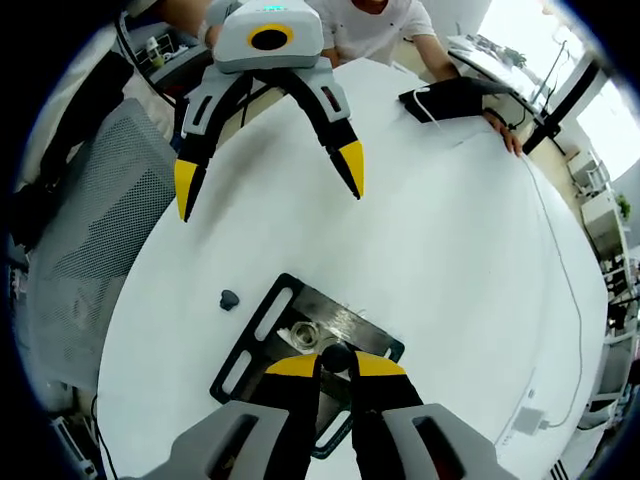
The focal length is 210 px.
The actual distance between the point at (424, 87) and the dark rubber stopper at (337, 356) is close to 0.350 m.
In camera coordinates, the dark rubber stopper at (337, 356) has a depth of 0.116 m.
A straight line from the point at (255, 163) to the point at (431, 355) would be 0.297 m long.
